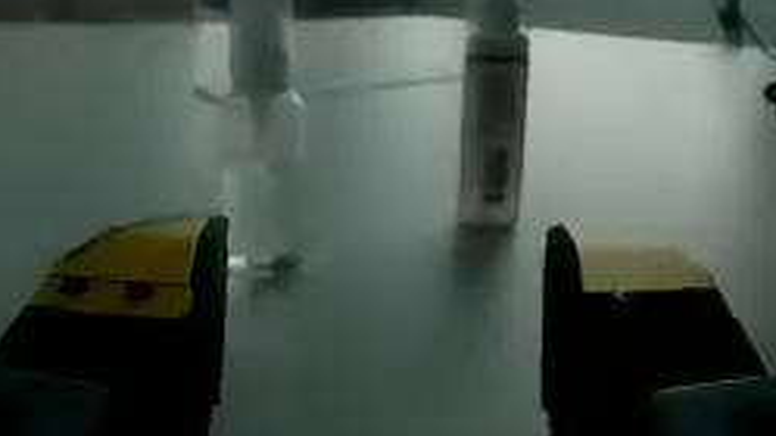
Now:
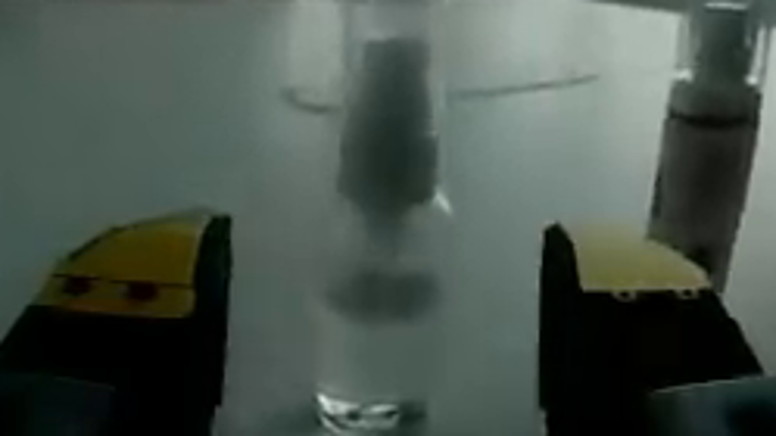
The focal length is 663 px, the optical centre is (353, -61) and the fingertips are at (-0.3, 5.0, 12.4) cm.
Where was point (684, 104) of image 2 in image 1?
[474, 48]
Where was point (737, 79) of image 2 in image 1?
[508, 27]
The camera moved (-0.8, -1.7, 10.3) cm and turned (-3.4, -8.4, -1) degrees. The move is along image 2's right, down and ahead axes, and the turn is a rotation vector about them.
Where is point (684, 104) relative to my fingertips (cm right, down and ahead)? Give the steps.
Match in image 1: (474, 48)
Lens distortion: too large to triangulate
Depth by eye: about 18.1 cm
Right of the camera: about 10.2 cm
Down from the camera: about 5.1 cm
Offset = (right, down, depth) - fingertips = (10.2, 5.1, 18.1) - (-0.3, 5.0, 12.4) = (10.5, 0.1, 5.7) cm
Between the fingers? no
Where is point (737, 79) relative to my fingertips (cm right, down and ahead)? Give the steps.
Match in image 1: (508, 27)
Lens distortion: too large to triangulate
Depth by eye: about 17.3 cm
Right of the camera: about 11.6 cm
Down from the camera: about 4.3 cm
Offset = (right, down, depth) - fingertips = (11.6, 4.3, 17.3) - (-0.3, 5.0, 12.4) = (11.9, -0.7, 4.9) cm
Between the fingers? no
